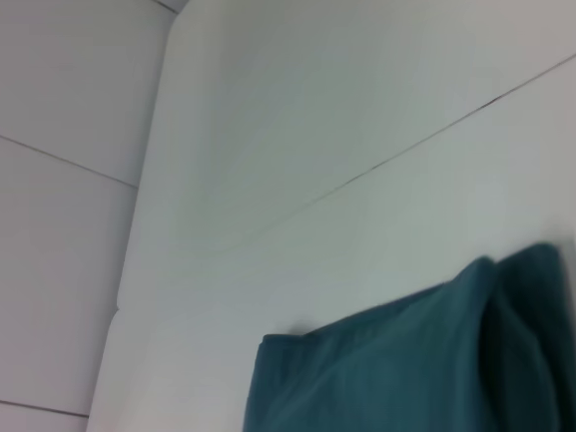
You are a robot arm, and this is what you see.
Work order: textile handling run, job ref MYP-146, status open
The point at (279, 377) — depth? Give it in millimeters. 503 mm
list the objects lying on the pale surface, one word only Fabric
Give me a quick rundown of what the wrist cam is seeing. A dark teal piece of fabric, bunched or folded, sits at the bottom right on a plain pale surface with a thin seam line running across it. On the left there's a greyish area split into panels or tiles by dark lines.
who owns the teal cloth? Can't tell who owns it from a photo.
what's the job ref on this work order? The job ref is MYP-146.
